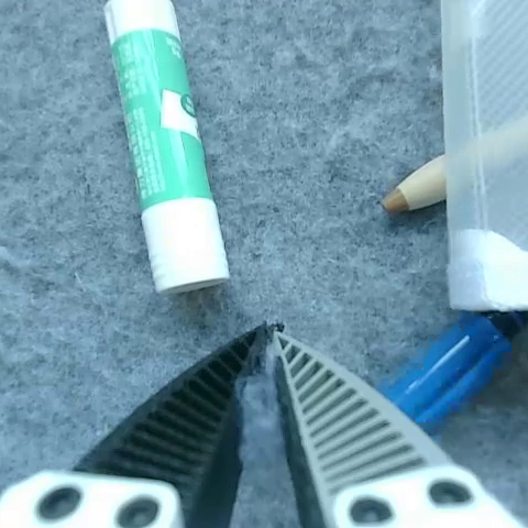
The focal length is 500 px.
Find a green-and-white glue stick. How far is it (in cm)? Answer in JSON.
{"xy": [168, 143], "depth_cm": 13.0}
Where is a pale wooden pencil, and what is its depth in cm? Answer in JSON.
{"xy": [415, 189], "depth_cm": 13.0}
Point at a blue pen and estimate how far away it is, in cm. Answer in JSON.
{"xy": [449, 370], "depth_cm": 12.4}
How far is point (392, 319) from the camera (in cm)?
13.5
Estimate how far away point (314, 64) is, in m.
0.144
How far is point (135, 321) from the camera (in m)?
0.145
